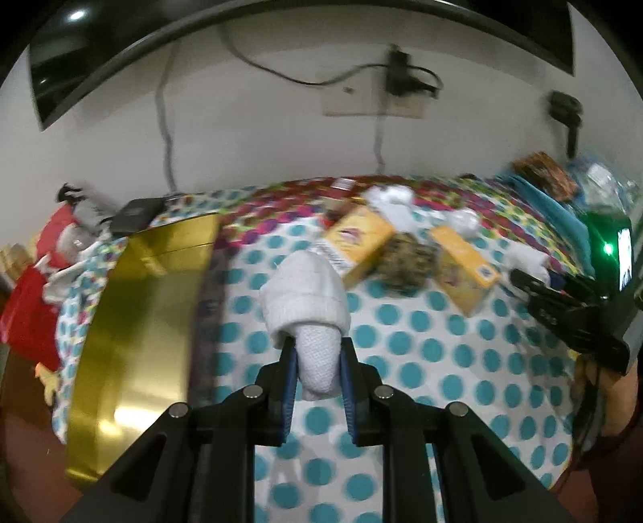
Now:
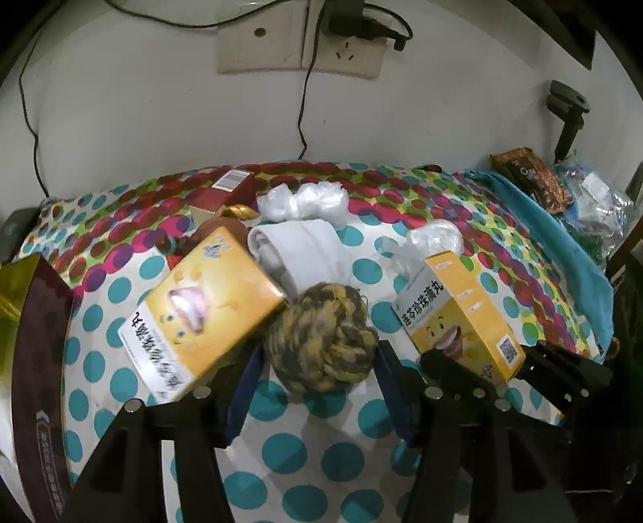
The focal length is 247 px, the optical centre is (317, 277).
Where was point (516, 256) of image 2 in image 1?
[529, 232]
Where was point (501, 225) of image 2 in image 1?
[519, 212]
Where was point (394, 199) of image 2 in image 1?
[440, 197]
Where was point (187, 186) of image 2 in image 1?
[307, 188]
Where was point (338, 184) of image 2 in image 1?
[408, 187]
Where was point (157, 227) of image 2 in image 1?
[295, 210]
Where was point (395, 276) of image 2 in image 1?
hidden
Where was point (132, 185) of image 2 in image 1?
[260, 186]
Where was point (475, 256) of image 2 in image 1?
[494, 229]
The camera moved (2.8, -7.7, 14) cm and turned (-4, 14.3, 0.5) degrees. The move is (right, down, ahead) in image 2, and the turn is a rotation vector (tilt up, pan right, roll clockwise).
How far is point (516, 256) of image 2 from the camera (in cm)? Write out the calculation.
Match in image 1: (529, 232)
Lens distortion: too large to triangulate
Depth: about 23.2 cm
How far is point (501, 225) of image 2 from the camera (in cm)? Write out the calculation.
Match in image 1: (519, 212)
Lens distortion: too large to triangulate
Depth: about 26.6 cm
